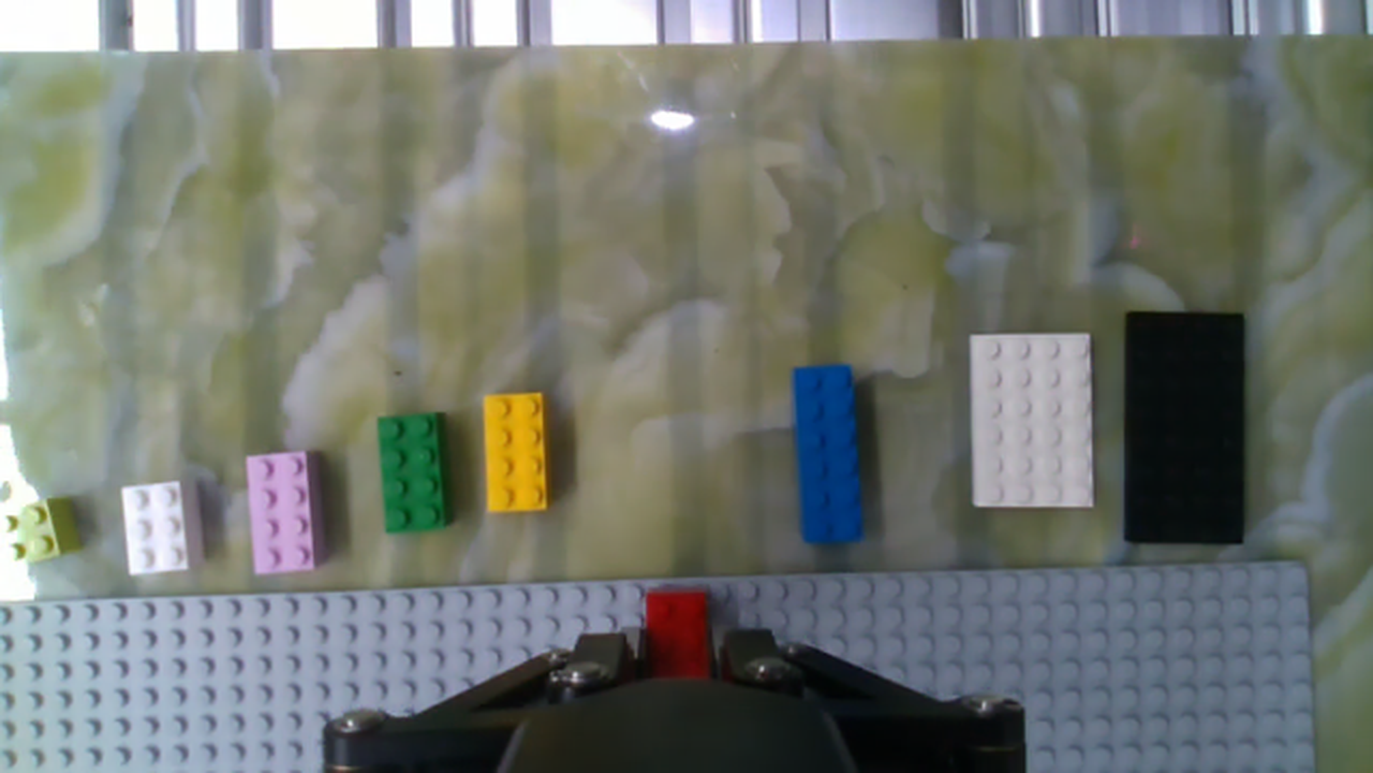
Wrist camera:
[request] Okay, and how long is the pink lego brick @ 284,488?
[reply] 0.031 m.
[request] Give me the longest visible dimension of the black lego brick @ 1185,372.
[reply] 0.063 m.
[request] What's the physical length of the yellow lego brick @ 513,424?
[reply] 0.032 m.
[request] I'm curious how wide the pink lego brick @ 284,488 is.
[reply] 0.018 m.
